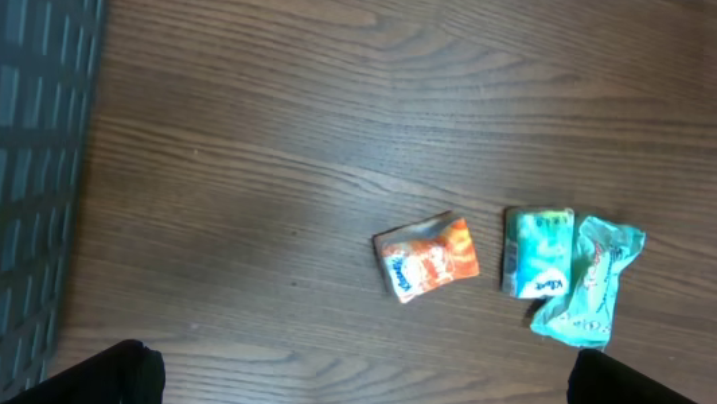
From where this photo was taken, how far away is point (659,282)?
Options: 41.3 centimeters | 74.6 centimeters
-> 41.3 centimeters
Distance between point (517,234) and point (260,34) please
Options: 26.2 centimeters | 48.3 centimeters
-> 26.2 centimeters
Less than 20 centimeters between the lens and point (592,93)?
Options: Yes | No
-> No
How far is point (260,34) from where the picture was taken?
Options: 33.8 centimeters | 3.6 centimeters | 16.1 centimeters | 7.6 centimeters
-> 33.8 centimeters
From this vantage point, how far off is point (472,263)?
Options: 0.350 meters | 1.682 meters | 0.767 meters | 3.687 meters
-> 0.350 meters
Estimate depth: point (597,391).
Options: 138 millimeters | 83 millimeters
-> 83 millimeters
